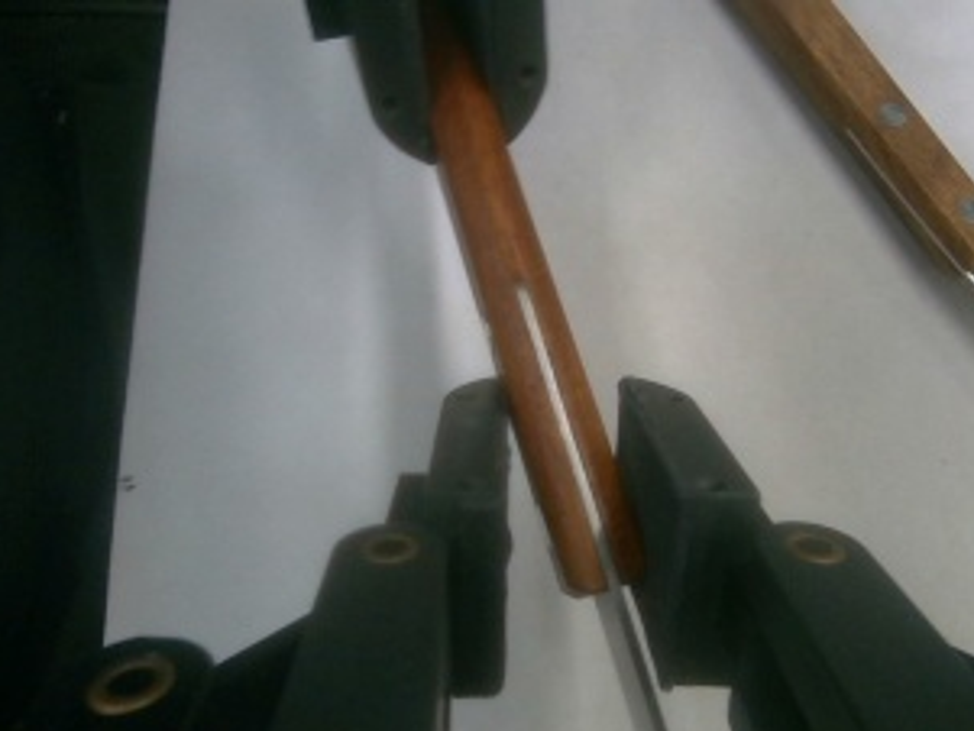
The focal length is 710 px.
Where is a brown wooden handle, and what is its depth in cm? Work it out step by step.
Location: (804, 53)
Endpoints: (852, 141), (905, 99)
Size in the image = sqrt((905 - 852)**2 + (141 - 99)**2) = 68 px
Actual size ~ 1.4 cm
Distance from the camera = focal length * actual size / size in the image = 710 * 1.4 / 68 = 14.6 cm
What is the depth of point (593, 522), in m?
0.076
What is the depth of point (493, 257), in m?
0.095
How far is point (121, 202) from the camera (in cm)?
20.6
